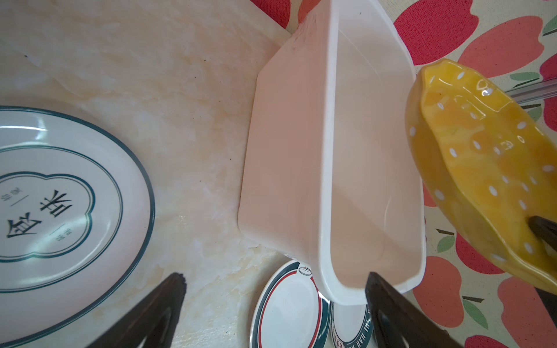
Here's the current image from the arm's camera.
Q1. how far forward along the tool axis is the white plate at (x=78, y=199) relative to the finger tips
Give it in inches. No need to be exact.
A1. 4in

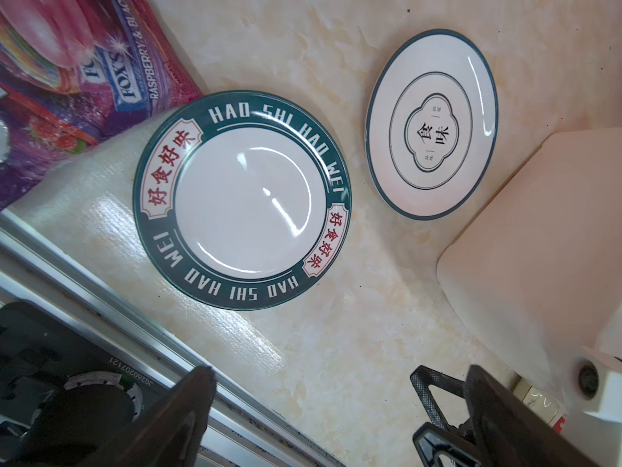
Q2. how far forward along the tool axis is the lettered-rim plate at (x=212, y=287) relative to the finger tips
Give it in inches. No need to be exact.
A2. 5in

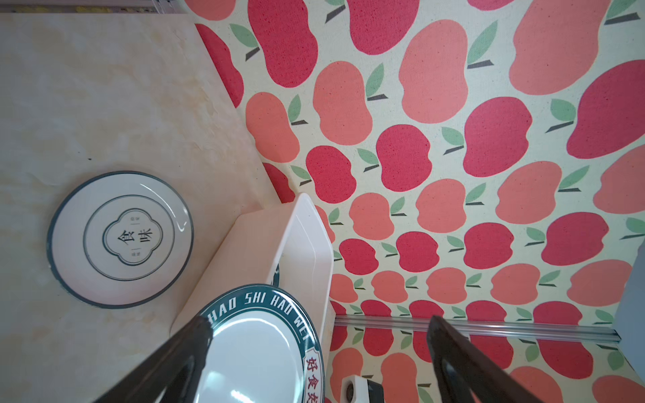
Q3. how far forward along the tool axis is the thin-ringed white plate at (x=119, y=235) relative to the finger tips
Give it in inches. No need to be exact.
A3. 8in

